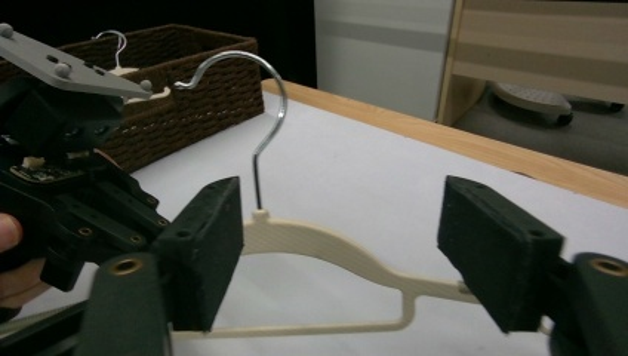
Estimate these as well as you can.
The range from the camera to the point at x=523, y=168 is 40 centimeters.
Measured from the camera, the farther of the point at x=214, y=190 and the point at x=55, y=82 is the point at x=55, y=82.
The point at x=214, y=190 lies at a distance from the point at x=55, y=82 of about 12 centimeters.
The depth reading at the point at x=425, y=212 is 32 centimeters.
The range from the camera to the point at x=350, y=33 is 158 centimeters.
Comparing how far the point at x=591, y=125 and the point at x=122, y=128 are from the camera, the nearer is the point at x=122, y=128.
